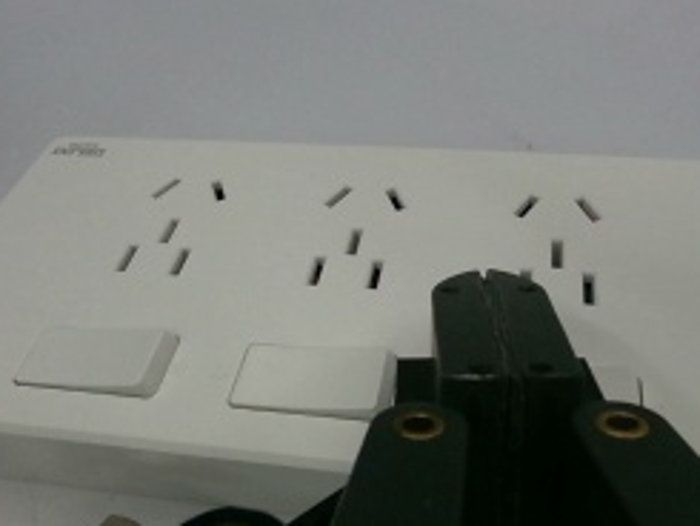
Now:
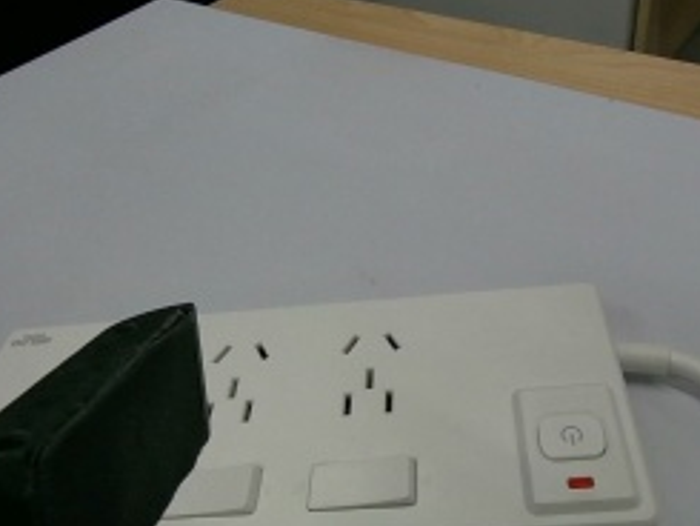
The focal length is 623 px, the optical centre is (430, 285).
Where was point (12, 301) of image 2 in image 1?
[61, 118]
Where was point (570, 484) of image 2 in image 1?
out of view
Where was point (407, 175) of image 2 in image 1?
[568, 31]
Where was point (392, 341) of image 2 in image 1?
[588, 209]
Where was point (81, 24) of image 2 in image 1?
out of view
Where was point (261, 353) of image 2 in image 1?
[394, 202]
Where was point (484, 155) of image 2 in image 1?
[671, 18]
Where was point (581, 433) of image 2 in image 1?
out of view
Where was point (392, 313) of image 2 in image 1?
[585, 172]
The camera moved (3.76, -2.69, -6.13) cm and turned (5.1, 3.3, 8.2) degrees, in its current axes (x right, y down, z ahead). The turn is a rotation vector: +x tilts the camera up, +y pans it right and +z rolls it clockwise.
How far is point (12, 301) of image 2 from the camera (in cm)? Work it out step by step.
Same point in image 1: (61, 118)
Lens distortion: small
With the camera's turn undone = (61, 118) rotated by (-5.1, -3.3, -8.2) degrees = (1, 229)
Parallax in y = 229 − 301 = -72 px
Pixels from centre = 229 − 285 = -56 px
Depth = (focal length × move down − pixels from centre × move ahead) ÷ parallax = (623 × (-2.69) − (-56) × (-6.13)) ÷ (-72) = (-1675.87 − 343.28) ÷ (-72) = -2019.15 ÷ (-72) = 28.0 cm
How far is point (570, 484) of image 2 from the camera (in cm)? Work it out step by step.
Same point in image 1: out of view, so can't triangulate
Estimated depth ≈ 16.0 cm
